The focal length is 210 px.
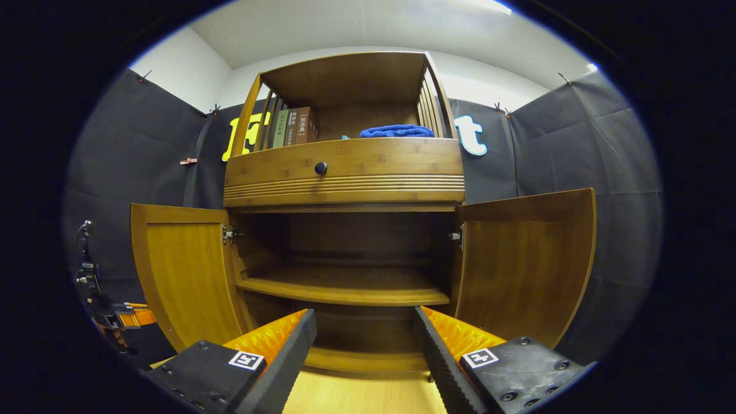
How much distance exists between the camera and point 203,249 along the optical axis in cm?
33.6

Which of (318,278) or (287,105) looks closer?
(318,278)

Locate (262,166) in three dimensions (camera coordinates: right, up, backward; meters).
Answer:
(-0.245, 0.110, -0.422)

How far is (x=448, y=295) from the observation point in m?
0.396

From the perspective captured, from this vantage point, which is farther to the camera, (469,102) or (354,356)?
(469,102)

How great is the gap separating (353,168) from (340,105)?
59.5 centimetres

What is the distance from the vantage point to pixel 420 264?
0.763 meters

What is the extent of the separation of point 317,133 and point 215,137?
689mm

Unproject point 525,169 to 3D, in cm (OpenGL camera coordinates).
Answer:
(88.0, 25.7, -87.0)

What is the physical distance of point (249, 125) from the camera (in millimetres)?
883

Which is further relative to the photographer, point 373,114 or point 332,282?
point 373,114

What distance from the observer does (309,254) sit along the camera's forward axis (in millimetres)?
786

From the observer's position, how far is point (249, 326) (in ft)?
1.432

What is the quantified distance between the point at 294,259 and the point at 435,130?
762mm

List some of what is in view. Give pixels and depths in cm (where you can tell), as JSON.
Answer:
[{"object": "wooden shoe cabinet", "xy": [343, 176], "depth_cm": 40.4}, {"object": "pale wooden table", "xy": [348, 411]}, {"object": "folded blue cloth", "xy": [396, 131], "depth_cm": 48.9}]

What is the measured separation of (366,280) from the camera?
545mm

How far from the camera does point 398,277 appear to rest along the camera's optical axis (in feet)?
1.875

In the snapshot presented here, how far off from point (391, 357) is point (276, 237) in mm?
633
